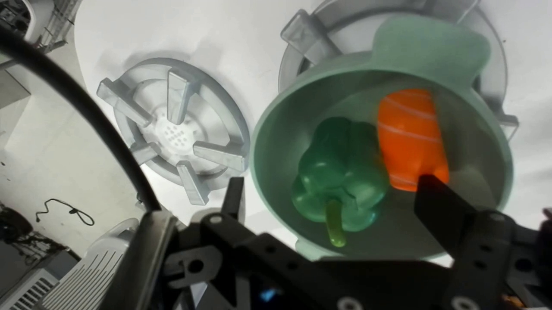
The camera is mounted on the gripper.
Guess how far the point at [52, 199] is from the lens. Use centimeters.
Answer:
Maybe 250.3 cm.
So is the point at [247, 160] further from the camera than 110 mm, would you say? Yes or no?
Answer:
Yes
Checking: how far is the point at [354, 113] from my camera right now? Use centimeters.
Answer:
The camera is 17.6 cm from the point at [354, 113].
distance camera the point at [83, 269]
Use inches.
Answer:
54.2 in.
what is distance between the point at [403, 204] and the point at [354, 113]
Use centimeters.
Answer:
~6.2 cm
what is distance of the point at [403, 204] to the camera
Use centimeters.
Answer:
18.6 cm.
